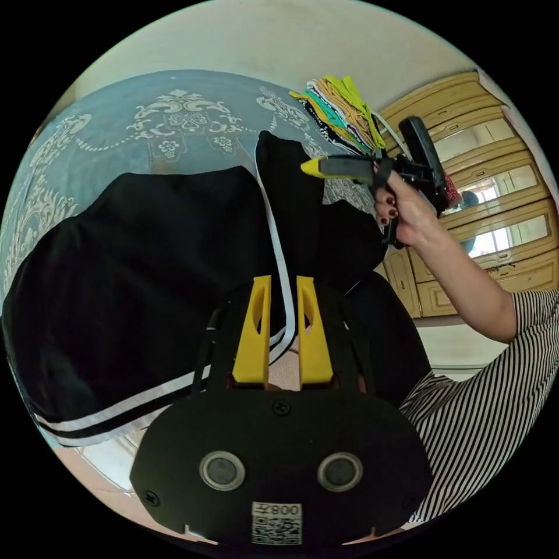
camera range to the point at [292, 431]: 4.0 cm.
camera depth of the point at [225, 406]: 4.6 cm.
estimated 3D distance, the point at [215, 407] to the point at [320, 427]: 3.7 cm.
depth at the point at [296, 416]: 4.4 cm.
depth at the point at [324, 419]: 4.3 cm.
